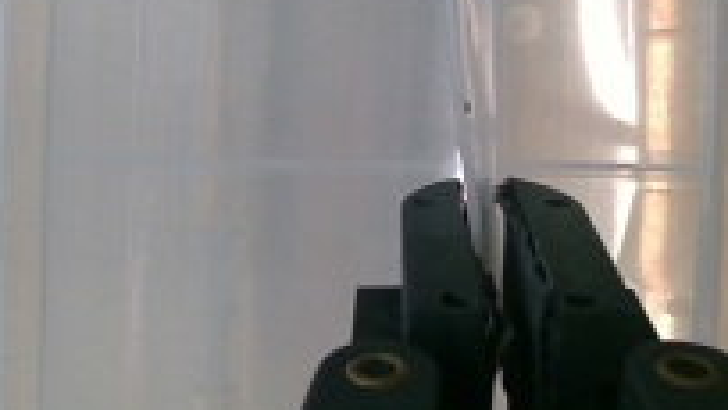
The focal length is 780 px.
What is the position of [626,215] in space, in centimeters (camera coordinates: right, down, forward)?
(9.0, 0.4, 26.2)

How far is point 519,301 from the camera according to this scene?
0.307 ft

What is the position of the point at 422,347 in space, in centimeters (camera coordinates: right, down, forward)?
(0.6, 1.5, 8.3)

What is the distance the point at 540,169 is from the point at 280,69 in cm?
10.7

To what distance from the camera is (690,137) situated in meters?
0.25

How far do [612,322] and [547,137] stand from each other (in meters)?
0.20

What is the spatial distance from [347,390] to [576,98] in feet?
0.71

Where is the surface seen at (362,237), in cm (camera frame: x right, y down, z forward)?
(0.0, 1.2, 29.2)

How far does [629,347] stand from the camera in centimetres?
7.8

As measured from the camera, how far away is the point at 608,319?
0.08 m

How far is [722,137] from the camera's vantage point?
0.25 m

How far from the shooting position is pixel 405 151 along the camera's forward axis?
0.938 feet

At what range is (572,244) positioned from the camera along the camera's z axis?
3.61 inches

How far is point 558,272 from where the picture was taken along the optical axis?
0.09 meters

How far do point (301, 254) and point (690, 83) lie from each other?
15.3 cm

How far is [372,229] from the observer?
11.44 inches

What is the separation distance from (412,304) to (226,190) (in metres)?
0.23

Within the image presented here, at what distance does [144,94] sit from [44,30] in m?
0.06
